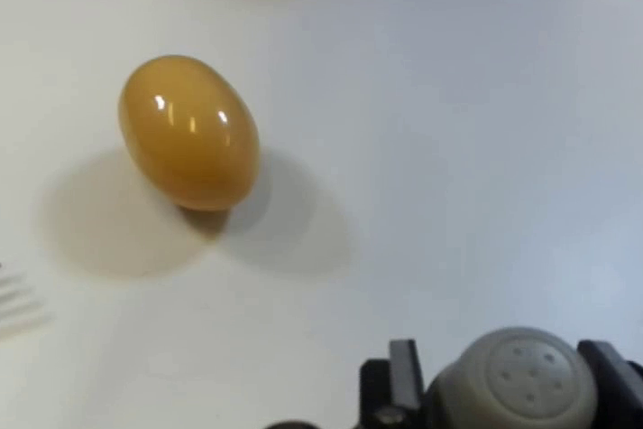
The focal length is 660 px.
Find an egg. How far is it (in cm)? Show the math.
Position in the image: (183, 115)
Opposite edges: (134, 70), (246, 196)
Apparent size = √((246 − 134)² + (196 − 70)²) = 169 px
Physical size ≈ 5.6 cm
Depth = focal length × physical size / apparent size = 660 × 5.6 / 169 = 21.9 cm
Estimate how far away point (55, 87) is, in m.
0.28
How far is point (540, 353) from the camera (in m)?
0.14
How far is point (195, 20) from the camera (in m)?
0.31
